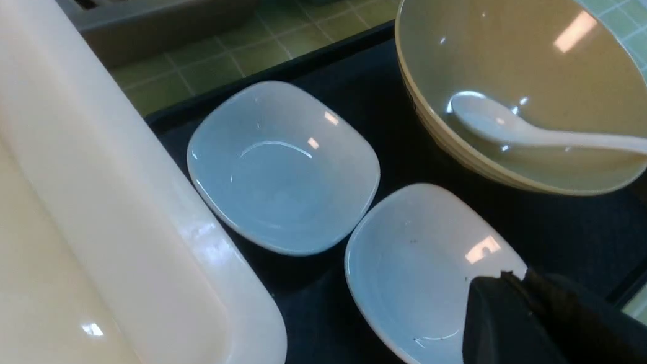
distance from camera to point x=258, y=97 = 42.1cm
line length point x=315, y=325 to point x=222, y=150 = 13.8cm
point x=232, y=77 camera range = 46.3cm
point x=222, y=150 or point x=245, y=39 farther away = point x=245, y=39
